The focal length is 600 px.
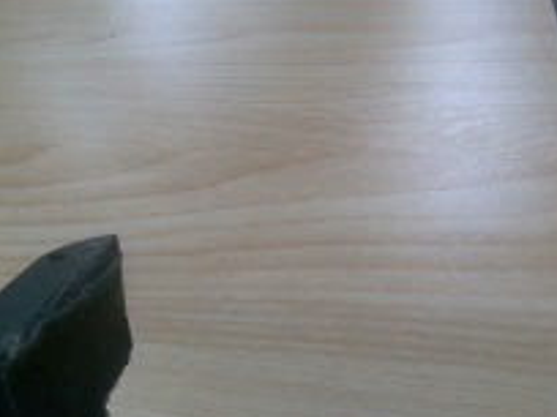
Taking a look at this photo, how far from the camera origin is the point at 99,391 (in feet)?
0.278

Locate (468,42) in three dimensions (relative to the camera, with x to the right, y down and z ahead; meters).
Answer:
(0.086, -0.075, 0.266)

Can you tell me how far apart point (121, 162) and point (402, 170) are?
0.102 m

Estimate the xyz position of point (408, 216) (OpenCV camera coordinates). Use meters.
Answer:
(0.041, 0.003, 0.183)

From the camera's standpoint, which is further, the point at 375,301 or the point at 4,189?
the point at 4,189

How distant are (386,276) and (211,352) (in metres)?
0.052

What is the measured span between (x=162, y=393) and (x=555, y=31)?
23.4 cm

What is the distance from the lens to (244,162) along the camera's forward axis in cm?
21.4

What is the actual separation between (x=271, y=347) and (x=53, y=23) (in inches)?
10.06

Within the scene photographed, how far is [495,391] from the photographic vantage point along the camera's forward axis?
134 mm

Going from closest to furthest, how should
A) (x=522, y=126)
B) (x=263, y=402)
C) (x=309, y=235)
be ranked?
1. (x=263, y=402)
2. (x=309, y=235)
3. (x=522, y=126)

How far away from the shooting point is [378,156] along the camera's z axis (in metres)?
0.208

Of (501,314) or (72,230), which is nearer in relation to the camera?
(501,314)

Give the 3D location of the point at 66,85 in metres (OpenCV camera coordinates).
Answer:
(-0.094, -0.054, 0.273)

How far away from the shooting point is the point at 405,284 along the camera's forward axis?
6.37 inches

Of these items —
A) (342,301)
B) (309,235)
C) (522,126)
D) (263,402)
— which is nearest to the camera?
(263,402)

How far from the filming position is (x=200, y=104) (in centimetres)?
24.8

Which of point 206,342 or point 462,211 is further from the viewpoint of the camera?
point 462,211

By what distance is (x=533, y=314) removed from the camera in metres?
0.149

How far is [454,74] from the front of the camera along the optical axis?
245mm

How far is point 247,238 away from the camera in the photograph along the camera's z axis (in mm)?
183

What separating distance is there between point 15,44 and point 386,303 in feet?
0.821

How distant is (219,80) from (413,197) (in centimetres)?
11.2
